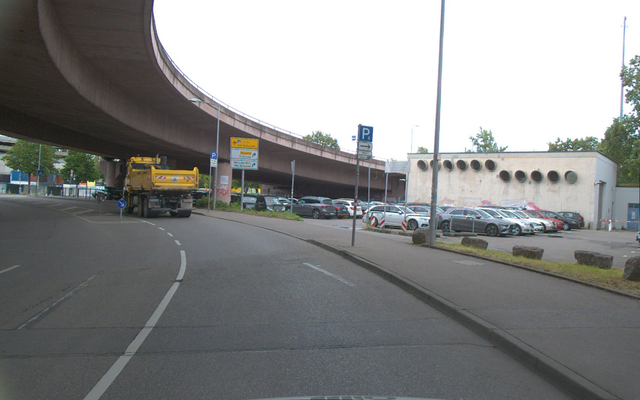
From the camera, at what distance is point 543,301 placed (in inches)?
291

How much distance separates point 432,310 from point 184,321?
3.28 metres

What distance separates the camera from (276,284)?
31.1ft

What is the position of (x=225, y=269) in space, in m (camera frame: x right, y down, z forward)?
(-2.10, 1.46, 11.32)

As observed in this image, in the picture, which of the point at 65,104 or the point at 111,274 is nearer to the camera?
the point at 111,274

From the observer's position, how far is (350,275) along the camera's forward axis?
10.5m

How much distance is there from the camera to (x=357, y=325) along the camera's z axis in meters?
6.52

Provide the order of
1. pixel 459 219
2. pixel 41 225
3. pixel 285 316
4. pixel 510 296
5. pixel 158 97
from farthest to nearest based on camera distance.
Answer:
pixel 158 97
pixel 459 219
pixel 41 225
pixel 510 296
pixel 285 316

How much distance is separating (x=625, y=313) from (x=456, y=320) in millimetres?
2100

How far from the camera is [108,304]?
769 cm

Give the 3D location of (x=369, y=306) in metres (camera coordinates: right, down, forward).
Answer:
(0.63, 1.48, 7.63)

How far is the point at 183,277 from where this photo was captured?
33.7 feet

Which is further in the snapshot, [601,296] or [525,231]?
[525,231]

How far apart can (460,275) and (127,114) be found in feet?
111

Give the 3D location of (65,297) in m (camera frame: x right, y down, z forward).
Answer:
(-3.90, 1.45, 8.07)

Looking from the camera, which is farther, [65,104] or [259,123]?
[259,123]

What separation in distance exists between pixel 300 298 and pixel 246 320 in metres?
1.50

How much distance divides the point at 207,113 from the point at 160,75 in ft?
33.3

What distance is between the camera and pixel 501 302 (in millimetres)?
7323

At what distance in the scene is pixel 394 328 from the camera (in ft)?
20.7

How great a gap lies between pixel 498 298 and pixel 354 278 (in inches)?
123

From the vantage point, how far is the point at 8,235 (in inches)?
750

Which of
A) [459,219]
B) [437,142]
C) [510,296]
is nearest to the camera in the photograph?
[510,296]
